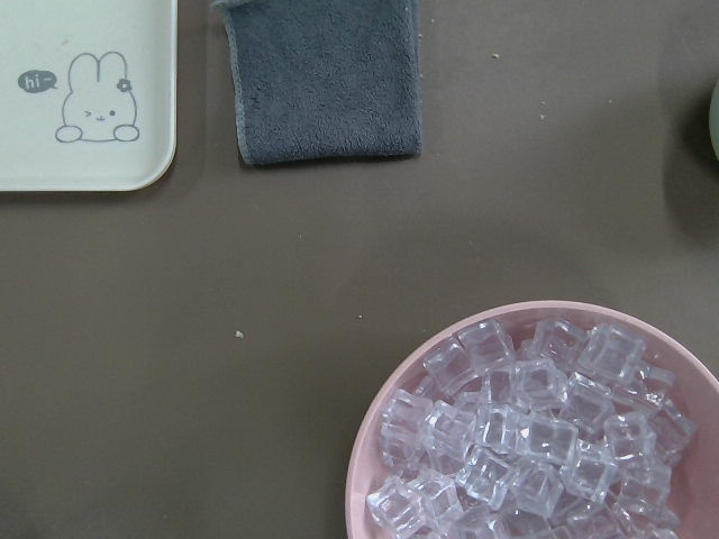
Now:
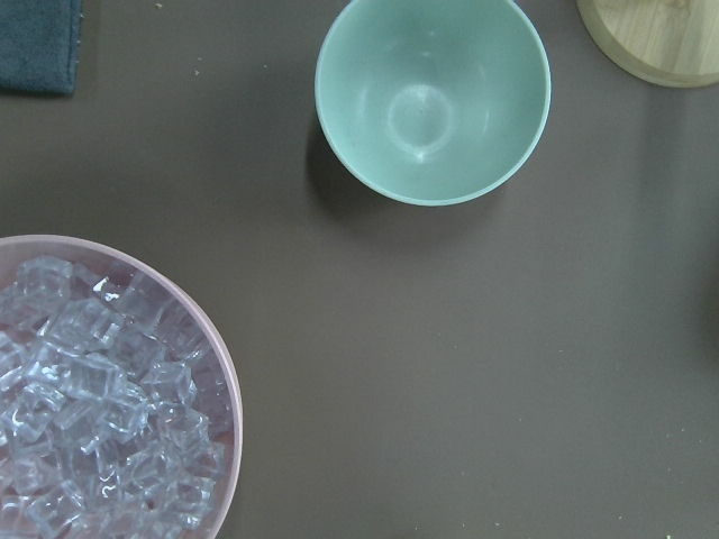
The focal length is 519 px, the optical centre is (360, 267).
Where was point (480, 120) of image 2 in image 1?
out of view
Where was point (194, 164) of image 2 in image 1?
[551, 207]
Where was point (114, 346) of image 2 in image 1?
[566, 401]
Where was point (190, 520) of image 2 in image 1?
out of view
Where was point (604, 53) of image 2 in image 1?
out of view
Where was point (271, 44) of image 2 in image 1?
[613, 78]
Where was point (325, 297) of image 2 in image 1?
[701, 325]
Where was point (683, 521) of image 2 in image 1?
out of view
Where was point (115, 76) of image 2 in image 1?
[460, 131]
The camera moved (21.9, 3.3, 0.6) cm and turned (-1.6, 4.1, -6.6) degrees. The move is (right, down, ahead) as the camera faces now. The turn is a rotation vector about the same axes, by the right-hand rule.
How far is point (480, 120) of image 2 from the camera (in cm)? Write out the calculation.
Match in image 1: out of view, so can't triangulate
Depth by eye ≈ 34.1 cm
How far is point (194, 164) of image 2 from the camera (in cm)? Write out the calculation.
Match in image 1: (551, 207)
Lens distortion: small
With the camera's turn undone = (551, 207) rotated by (1.6, -4.1, 6.6) degrees = (517, 214)
Parallax in x = 517 - 194 = 323 px
Pixels from centre = 517 - 360 = 157 px
Depth = (focal length * move right - pixels from centre * move ahead) / parallax = (519 * 21.9 - 157 * 0.6) / 323 = (11366.1 - 94.2) / 323 = 11271.9 / 323 = 34.9 cm
